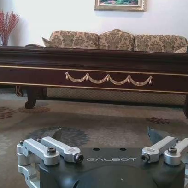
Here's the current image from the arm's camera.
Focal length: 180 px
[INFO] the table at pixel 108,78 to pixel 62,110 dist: 90.0 cm
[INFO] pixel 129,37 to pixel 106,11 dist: 62.1 cm
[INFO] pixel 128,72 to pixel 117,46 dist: 172.8 cm
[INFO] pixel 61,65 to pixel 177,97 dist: 156.4 cm
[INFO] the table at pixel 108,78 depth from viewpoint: 94.7 cm
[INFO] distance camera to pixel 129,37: 264.7 cm
